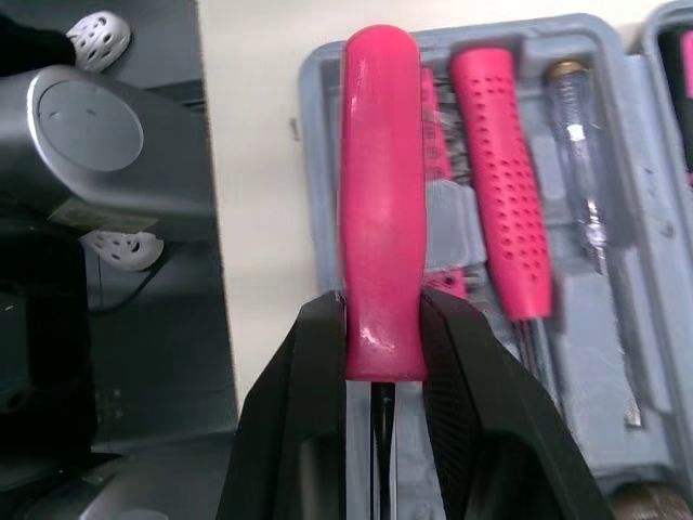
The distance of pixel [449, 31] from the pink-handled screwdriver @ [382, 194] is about 9.9 cm.
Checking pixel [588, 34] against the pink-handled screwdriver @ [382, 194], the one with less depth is the pink-handled screwdriver @ [382, 194].
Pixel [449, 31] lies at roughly 15.5 cm from the camera.
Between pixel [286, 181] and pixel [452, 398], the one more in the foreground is pixel [452, 398].
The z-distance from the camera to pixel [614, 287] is 14.5 cm.
